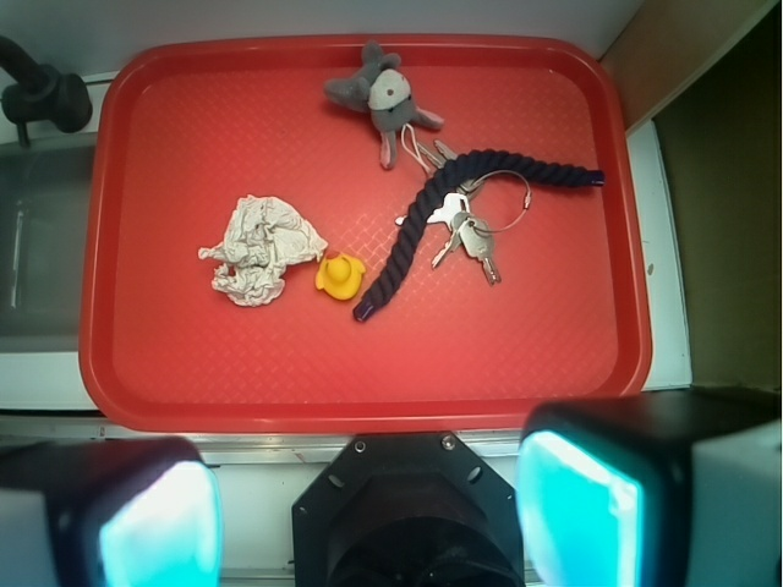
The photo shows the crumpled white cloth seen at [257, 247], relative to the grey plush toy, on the left.
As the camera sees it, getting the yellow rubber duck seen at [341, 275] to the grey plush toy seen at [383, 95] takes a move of 2.9 cm right, 12.6 cm up and 0.1 cm forward.
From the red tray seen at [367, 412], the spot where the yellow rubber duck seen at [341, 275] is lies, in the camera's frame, 1.8 cm left, 9.3 cm up and 0.4 cm forward.
